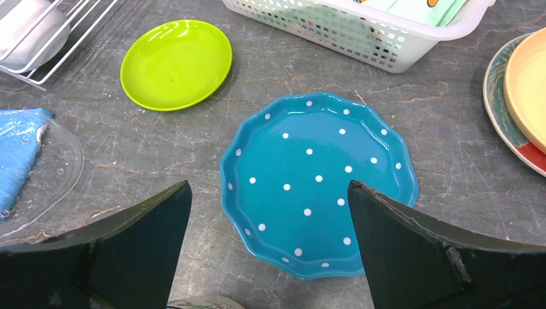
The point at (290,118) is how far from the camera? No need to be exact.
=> Roughly 324 millimeters
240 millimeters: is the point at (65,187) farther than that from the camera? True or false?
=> True
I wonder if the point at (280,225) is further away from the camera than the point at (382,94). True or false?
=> False
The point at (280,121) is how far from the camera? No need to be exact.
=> Roughly 323 millimeters
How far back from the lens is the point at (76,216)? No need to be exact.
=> Roughly 311 millimeters
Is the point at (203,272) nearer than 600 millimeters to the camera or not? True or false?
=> True
